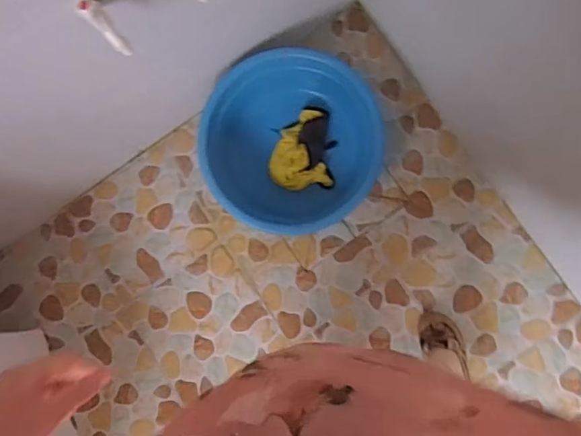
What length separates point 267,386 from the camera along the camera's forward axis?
2.325 ft

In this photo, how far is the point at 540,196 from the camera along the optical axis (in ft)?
3.46

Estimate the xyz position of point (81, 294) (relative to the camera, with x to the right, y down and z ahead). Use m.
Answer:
(-0.534, 0.195, 1.310)

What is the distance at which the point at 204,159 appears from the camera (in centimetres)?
118.0

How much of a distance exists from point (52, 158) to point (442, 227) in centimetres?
95.5

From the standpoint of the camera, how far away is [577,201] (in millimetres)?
953

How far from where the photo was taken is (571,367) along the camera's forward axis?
117.1 centimetres

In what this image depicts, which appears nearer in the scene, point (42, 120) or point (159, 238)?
point (42, 120)

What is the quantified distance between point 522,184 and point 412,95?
34.4cm

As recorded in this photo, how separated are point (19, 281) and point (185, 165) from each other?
55.1cm

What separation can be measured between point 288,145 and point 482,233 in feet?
1.68

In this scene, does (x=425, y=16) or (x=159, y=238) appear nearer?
(x=425, y=16)

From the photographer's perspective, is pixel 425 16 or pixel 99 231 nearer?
pixel 425 16

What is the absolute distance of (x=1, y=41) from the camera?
0.93 metres

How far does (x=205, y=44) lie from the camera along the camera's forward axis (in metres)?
1.26

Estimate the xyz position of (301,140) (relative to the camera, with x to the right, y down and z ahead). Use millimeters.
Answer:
(27, -189, 1246)

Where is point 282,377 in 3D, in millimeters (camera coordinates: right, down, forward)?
(-11, 225, 725)

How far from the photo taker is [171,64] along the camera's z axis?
124.0 centimetres

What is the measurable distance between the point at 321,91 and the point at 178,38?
1.191 ft

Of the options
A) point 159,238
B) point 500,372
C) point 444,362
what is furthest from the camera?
point 159,238

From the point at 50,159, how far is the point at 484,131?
1.02 m

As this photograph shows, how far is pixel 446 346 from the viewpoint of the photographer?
3.541 feet

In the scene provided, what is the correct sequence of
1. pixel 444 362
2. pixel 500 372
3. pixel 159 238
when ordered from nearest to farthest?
pixel 444 362
pixel 500 372
pixel 159 238
